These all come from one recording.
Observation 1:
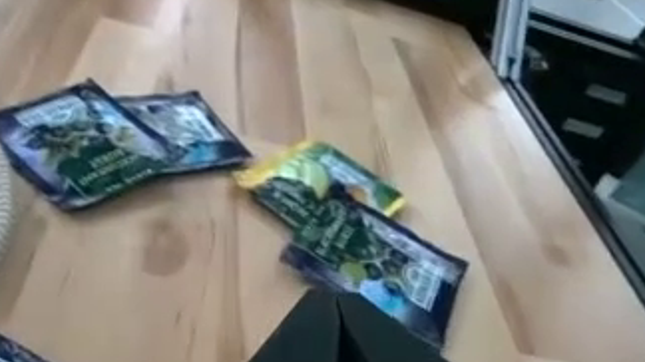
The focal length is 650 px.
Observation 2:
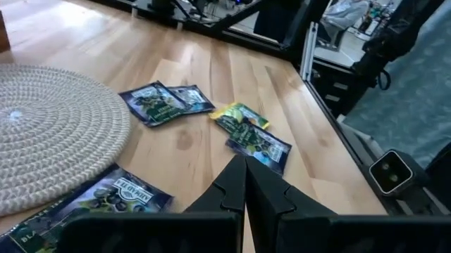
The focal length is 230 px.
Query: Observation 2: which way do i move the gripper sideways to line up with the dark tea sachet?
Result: left
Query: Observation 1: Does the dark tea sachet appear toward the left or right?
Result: left
